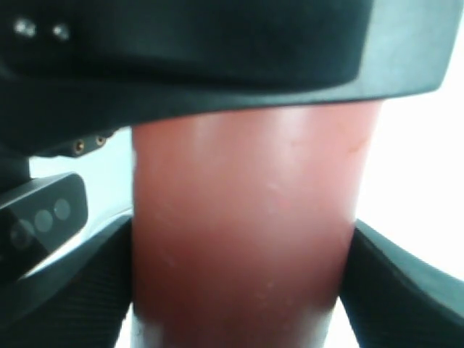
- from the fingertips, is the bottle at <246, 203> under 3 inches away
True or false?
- true
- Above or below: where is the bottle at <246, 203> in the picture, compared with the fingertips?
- above
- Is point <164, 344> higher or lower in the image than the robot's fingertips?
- lower
